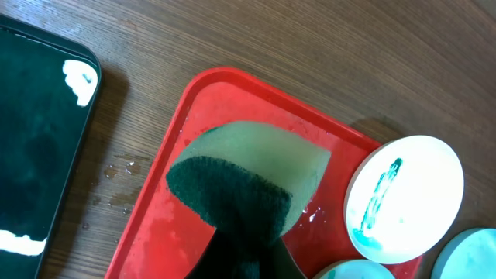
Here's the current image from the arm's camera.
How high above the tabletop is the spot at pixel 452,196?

Its height is 3.3 cm.

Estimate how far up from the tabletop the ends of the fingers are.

The drop is 19.8 cm.

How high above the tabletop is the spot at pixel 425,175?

It's 2.1 cm up.

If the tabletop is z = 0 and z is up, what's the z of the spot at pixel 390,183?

It's 1.6 cm up.

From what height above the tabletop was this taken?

It's 28.6 cm up.

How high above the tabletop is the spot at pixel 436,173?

Its height is 2.6 cm.

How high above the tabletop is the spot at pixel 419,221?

Its height is 1.5 cm.

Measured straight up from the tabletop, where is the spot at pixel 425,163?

Its height is 2.4 cm.

